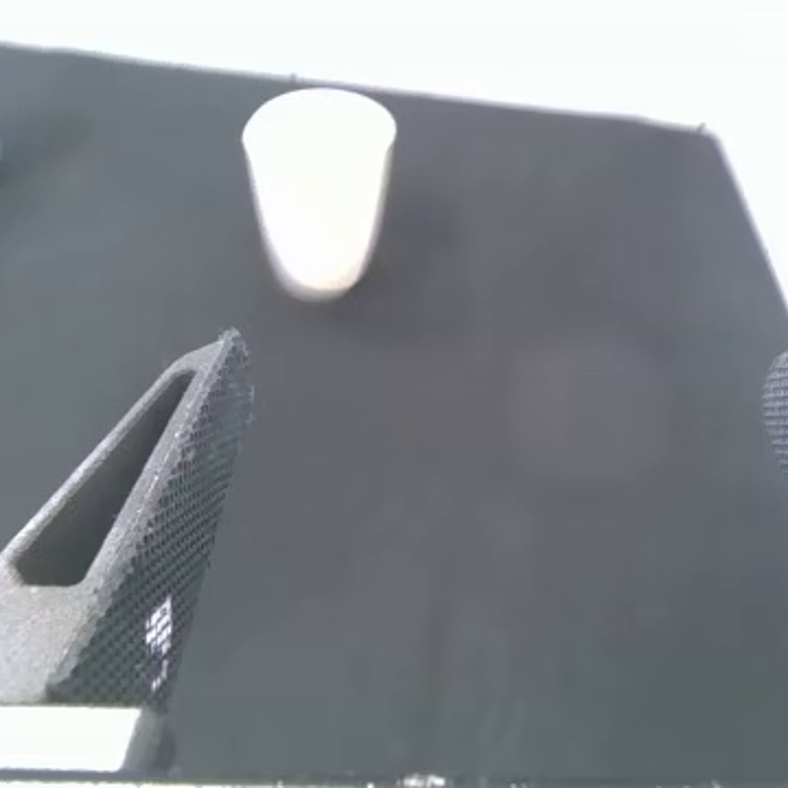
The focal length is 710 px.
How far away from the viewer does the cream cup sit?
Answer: 38.9 cm.
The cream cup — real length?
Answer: 12.7 cm.
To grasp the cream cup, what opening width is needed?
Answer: 7.8 cm.
